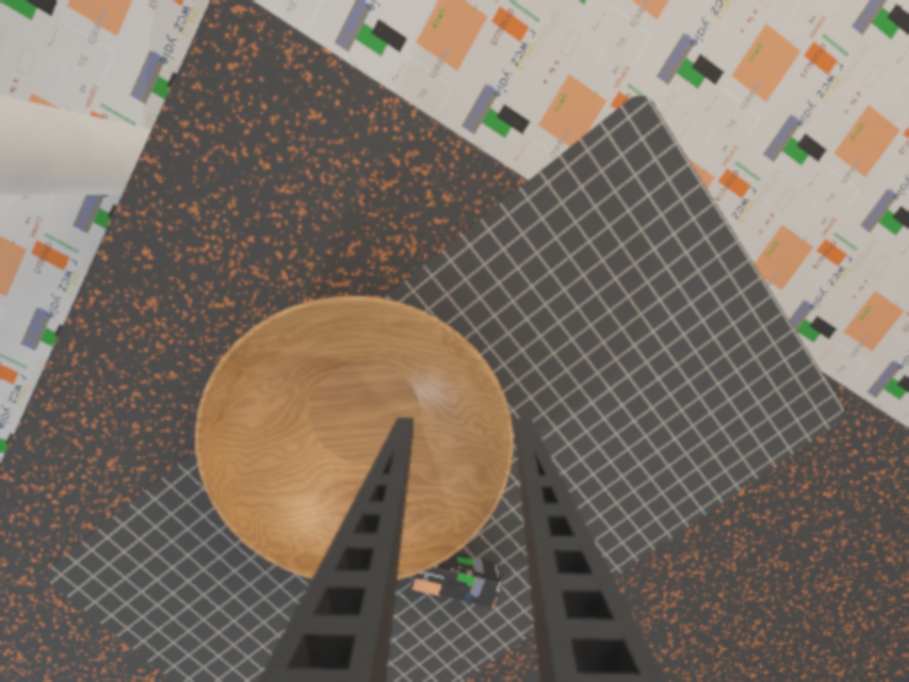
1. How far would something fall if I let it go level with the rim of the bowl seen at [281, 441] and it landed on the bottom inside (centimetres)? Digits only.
5
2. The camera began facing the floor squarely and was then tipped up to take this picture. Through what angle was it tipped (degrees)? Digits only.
16
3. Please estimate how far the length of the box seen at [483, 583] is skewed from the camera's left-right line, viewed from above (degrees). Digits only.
18
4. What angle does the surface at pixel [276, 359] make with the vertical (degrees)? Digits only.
49
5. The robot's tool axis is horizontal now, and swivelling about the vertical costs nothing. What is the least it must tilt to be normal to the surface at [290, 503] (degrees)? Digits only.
47
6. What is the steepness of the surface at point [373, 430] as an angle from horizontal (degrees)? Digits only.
0
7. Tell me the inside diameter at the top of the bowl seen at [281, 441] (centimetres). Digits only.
16
